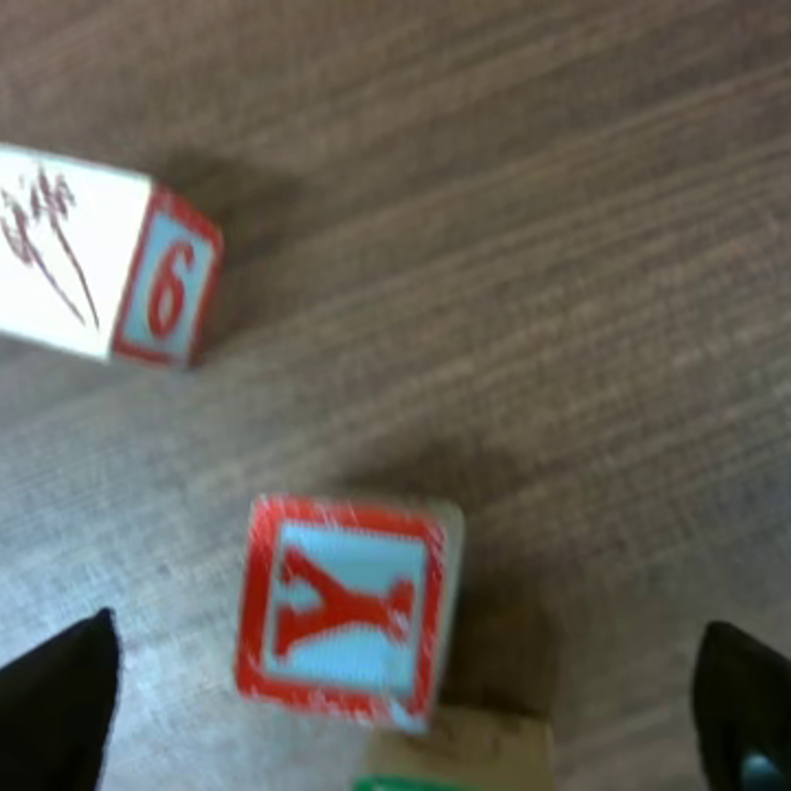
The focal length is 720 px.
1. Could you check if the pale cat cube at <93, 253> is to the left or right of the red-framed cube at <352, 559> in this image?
left
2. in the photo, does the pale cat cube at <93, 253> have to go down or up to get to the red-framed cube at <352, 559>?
down
